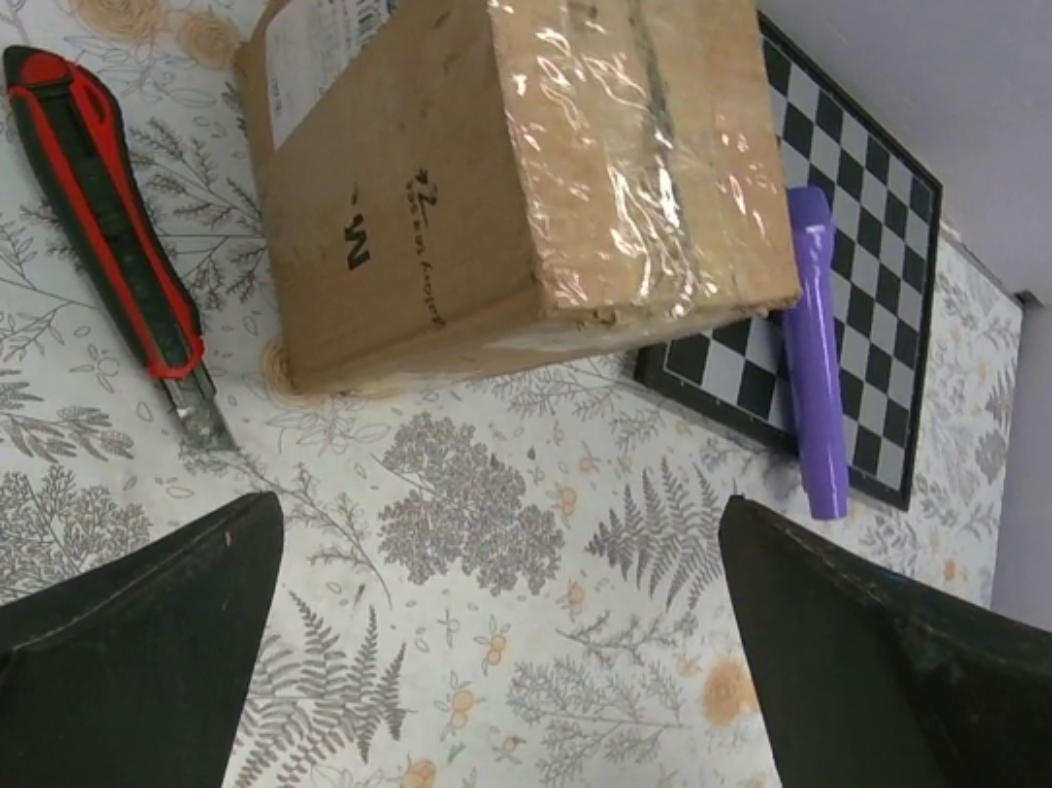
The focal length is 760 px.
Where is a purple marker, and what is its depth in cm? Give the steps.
Pixel: (810, 321)
Edges: (803, 189), (822, 518)
Span in pixels = sqrt((822 - 803)^2 + (518 - 189)^2) = 330 px
Actual span ≈ 22.9 cm
Depth = focal length * actual span / span in pixels = 760 * 22.9 / 330 = 52.7 cm
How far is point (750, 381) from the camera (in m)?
0.532
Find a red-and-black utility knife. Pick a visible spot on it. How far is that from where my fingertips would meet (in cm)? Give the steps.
Where the fingertips would meet: pixel (501, 516), depth ≈ 14.9 cm
Red-and-black utility knife: pixel (68, 115), depth ≈ 30.9 cm
Forward = object depth - fingertip depth = 30.9 - 14.9 = 16.0 cm
Right of the fingertips ≈ -17.9 cm
Down from the fingertips ≈ -14.5 cm
Total distance = sqrt(forward^2 + right^2 + down^2) = sqrt(16.0^2 + (-17.9)^2 + (-14.5)^2) = 28.0 cm
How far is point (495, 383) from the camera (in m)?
0.439
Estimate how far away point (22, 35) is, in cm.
31.6
